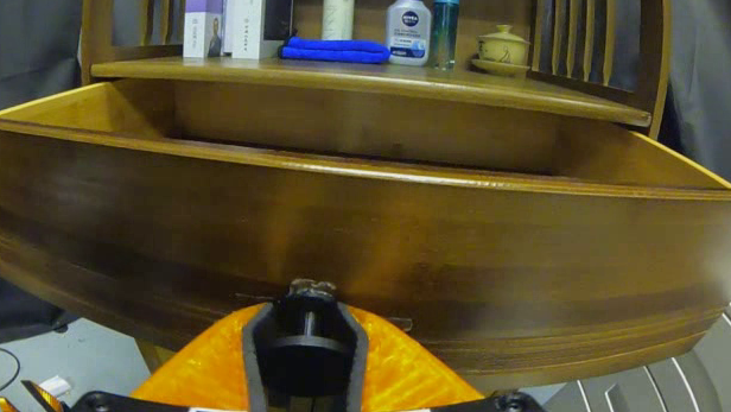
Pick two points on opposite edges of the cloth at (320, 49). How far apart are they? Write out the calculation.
True span ≈ 13.8 cm
Endpoints: (282, 48), (392, 53)
Span in the image = sqrt((392 - 282)^2 + (53 - 48)^2) = 110 px
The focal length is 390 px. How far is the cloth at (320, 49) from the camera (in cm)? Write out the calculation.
Distance = focal length * true span / span in the image = 390 * 13.8 / 110 = 48.9 cm
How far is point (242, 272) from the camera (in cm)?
15.1
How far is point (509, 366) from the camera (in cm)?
14.8
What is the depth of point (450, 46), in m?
0.505
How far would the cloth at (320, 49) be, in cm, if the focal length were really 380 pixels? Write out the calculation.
Distance = focal length * true span / span in the image = 380 * 13.8 / 110 = 47.7 cm
